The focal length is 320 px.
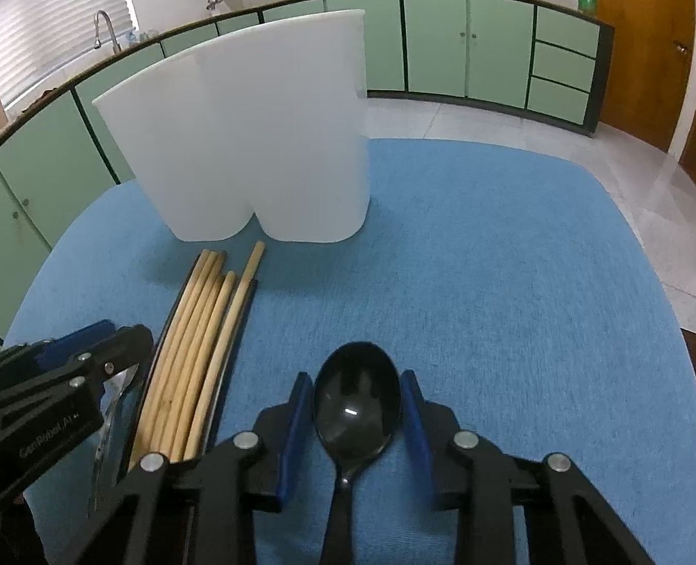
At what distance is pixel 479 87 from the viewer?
56.64 inches

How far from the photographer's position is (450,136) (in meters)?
1.292

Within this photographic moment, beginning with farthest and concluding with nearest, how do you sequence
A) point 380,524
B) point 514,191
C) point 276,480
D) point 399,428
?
point 514,191, point 399,428, point 380,524, point 276,480

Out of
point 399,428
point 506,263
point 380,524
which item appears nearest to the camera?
point 380,524

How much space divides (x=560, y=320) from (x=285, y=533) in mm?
150

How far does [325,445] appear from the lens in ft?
0.329

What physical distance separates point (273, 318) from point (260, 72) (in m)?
0.108

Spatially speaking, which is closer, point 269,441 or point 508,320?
point 269,441

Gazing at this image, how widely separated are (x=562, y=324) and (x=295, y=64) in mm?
160

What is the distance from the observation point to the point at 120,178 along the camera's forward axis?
1.075 metres

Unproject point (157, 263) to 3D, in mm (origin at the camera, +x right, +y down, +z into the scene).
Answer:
(-130, -15, 187)

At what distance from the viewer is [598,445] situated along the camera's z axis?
0.282 ft

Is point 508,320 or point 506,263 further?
point 506,263

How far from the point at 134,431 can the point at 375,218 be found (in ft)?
0.572

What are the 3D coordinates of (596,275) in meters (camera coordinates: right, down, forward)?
(0.142, -0.007, 0.140)

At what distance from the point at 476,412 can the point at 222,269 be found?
0.150 meters

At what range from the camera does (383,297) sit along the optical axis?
0.147m

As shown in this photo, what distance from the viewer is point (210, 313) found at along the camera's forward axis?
0.495 ft

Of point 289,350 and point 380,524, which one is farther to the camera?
point 289,350

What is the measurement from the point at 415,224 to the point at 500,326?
7.7 centimetres

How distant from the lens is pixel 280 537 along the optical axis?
8.4 cm

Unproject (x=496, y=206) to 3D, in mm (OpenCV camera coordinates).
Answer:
(94, -50, 182)

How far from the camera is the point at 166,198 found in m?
0.161
